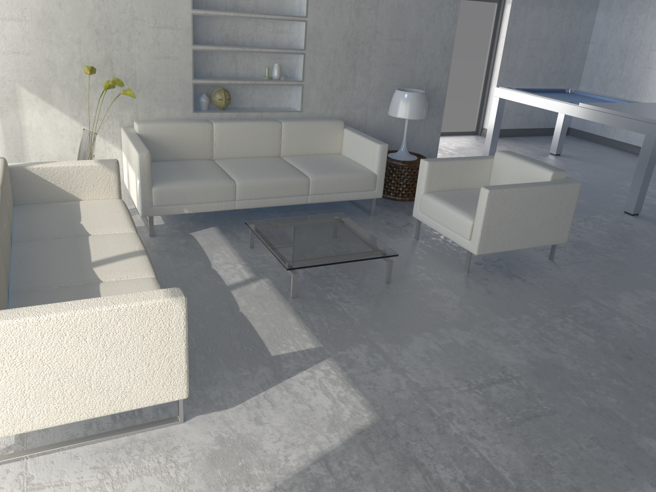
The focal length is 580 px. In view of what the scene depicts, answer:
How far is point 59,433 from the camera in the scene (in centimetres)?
219

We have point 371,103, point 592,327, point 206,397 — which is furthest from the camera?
point 371,103

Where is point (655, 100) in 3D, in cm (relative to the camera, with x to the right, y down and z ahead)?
(419, -186, 745)

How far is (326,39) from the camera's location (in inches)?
191

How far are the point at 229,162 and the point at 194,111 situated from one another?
0.52 meters

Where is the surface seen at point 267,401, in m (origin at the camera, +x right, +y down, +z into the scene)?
(-0.26, 0.66, 2.46)

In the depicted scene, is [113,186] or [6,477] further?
[113,186]

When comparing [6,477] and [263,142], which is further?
[263,142]

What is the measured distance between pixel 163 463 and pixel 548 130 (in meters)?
7.87

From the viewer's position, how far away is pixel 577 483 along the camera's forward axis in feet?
7.08

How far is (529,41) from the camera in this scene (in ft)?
25.5

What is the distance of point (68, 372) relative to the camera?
76.9 inches

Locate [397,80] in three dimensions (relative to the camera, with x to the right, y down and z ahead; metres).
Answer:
(0.63, -1.50, 5.28)

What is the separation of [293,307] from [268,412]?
90cm

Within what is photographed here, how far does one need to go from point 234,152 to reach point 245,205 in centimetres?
64

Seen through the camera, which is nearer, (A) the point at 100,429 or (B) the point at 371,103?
(A) the point at 100,429

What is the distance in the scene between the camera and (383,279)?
364 centimetres

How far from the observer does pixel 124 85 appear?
4.31 m

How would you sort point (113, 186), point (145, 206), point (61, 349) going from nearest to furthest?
point (61, 349)
point (113, 186)
point (145, 206)

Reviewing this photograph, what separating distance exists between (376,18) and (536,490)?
4.03 meters

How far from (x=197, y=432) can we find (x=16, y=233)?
151cm

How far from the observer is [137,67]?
14.1 feet

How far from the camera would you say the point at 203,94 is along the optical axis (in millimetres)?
4689
